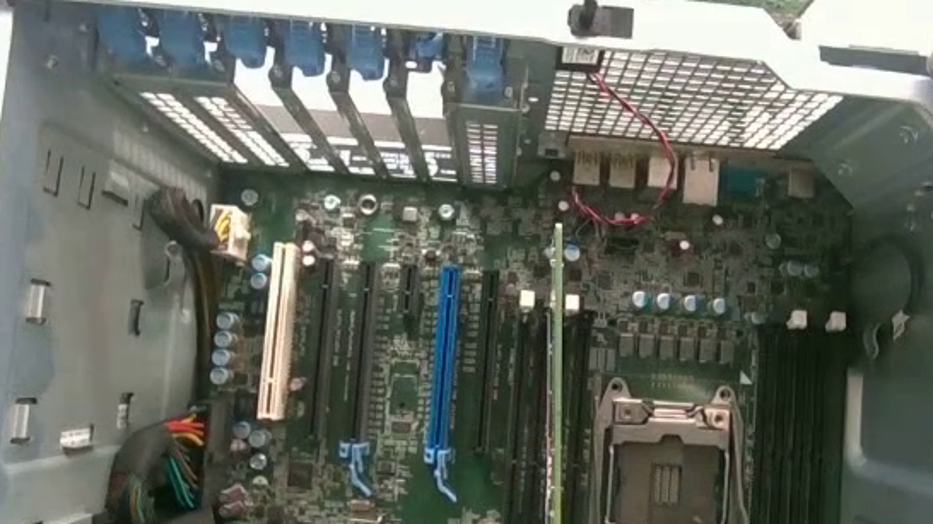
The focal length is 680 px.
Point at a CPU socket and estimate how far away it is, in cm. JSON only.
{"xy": [667, 494], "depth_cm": 33.9}
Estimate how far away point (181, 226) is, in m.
0.28
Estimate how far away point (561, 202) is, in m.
0.34
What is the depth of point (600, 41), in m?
0.20
